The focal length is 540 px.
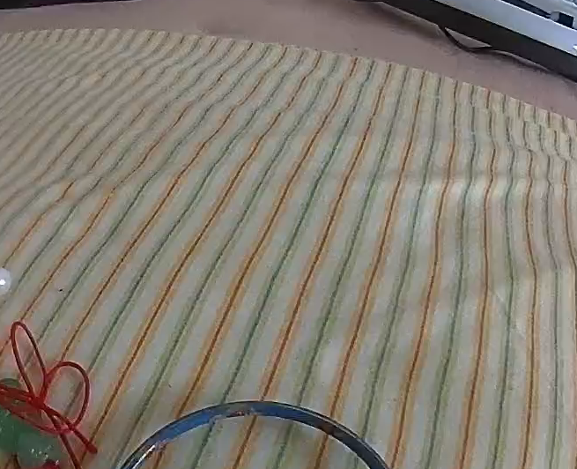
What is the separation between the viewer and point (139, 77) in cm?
25.6

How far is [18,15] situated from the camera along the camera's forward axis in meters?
0.350

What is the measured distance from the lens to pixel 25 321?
5.65 inches

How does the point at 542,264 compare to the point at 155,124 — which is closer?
the point at 542,264

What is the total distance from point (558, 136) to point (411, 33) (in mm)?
136

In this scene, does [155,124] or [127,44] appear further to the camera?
[127,44]

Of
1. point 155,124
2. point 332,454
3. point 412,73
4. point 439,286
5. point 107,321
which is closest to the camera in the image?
point 332,454

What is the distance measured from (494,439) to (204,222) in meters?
0.112

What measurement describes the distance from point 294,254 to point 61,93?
153 mm

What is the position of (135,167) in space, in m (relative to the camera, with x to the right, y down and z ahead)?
(-0.056, -0.027, 0.200)

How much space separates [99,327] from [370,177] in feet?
0.375

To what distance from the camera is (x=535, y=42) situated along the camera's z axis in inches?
12.95

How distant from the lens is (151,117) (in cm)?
22.6

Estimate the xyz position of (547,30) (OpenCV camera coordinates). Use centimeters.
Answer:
(17.5, -15.1, 32.8)

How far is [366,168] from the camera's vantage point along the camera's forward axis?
21.1 cm

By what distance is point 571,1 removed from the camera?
71.2 centimetres

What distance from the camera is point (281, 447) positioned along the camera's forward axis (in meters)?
0.125

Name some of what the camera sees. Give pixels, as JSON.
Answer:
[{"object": "cable", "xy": [463, 44]}]
